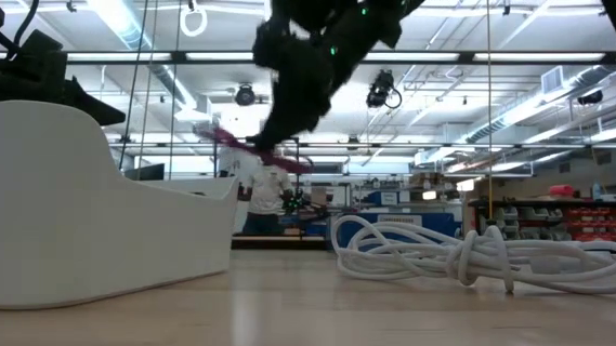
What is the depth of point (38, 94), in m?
0.372
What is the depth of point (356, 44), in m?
0.393
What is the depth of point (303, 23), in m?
0.425
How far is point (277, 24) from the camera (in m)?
0.377
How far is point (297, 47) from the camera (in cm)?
32.2
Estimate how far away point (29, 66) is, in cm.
42.3
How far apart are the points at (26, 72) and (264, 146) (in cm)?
30.1
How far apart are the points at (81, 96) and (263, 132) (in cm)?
25.0
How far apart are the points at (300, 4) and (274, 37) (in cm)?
6.9
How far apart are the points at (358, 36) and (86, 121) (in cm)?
35.4
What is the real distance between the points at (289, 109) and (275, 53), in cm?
8.2
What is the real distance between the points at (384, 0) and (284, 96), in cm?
16.6
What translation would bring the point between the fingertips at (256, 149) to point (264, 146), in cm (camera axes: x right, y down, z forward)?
1.0, -0.3, -0.6
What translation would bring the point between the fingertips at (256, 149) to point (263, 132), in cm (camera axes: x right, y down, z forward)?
0.9, -1.9, -0.9
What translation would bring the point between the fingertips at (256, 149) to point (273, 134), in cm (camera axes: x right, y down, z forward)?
2.0, -1.6, -1.1
